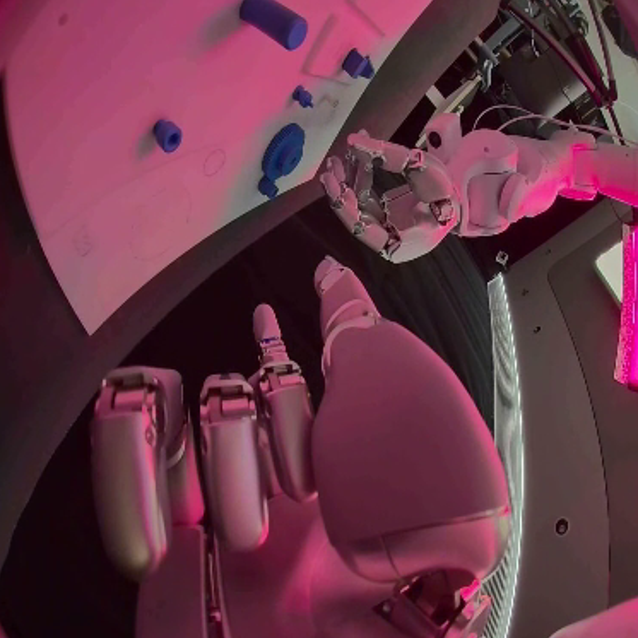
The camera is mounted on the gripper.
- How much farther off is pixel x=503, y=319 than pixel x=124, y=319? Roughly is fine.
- 80 inches
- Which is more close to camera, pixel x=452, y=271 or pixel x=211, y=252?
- pixel x=211, y=252
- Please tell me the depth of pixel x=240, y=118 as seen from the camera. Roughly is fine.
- 7 inches
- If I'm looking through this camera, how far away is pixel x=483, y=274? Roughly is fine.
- 104 inches
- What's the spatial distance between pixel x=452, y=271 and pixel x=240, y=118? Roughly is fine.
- 78 inches
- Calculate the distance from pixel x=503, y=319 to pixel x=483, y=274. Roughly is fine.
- 25 inches
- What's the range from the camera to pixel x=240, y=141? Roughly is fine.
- 7 inches
